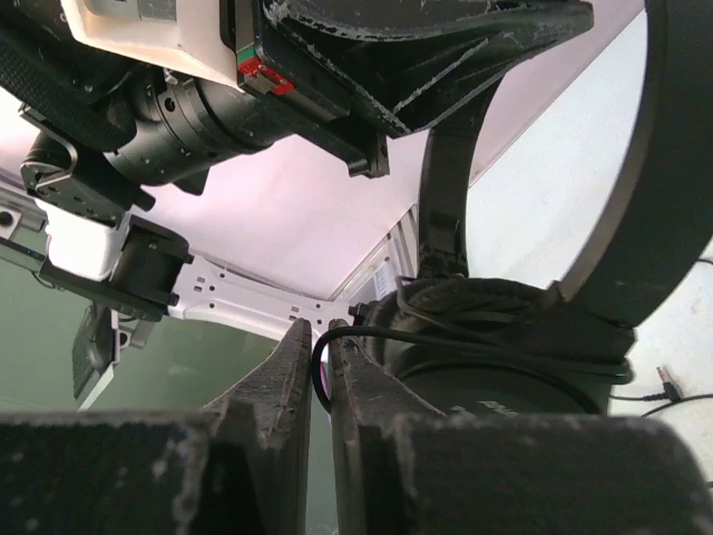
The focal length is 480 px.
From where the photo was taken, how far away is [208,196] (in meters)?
0.78

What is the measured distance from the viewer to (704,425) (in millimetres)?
364

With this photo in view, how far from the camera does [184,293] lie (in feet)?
1.68

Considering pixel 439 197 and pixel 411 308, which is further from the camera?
pixel 439 197

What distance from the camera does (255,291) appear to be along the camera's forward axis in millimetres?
548

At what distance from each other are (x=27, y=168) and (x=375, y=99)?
193 mm

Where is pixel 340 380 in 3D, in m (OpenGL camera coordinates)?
(-0.003, -0.022, -0.095)

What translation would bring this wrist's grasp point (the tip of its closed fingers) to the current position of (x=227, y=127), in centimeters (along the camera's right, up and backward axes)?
(-4.2, 7.6, -4.7)

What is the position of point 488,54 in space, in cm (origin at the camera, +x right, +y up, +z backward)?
(5.1, 8.3, -19.0)

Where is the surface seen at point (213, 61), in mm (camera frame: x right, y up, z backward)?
(-43, 61, -140)

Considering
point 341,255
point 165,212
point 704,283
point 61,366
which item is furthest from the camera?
point 61,366

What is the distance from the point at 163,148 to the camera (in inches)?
8.37

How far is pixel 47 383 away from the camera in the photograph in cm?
141.4

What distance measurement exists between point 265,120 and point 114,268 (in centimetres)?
34.6

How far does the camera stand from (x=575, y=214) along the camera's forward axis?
536 millimetres

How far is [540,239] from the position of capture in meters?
0.56

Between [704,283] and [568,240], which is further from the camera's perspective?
[568,240]

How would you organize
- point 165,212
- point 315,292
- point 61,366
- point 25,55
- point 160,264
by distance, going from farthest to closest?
1. point 61,366
2. point 315,292
3. point 165,212
4. point 160,264
5. point 25,55

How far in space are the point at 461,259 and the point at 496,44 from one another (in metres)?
0.10

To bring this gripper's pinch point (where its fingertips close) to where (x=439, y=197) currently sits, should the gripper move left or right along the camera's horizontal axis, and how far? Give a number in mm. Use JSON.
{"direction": "right", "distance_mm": 53}

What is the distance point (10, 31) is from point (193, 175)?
0.321 ft

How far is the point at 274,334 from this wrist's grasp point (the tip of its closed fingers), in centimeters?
40.7

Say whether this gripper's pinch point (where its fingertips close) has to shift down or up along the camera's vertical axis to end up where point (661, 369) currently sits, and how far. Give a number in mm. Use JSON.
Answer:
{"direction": "down", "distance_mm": 64}

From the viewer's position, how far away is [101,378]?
737 millimetres

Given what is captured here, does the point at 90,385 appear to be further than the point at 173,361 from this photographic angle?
No

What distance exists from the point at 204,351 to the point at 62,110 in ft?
4.64

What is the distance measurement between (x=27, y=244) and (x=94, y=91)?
2.427 ft
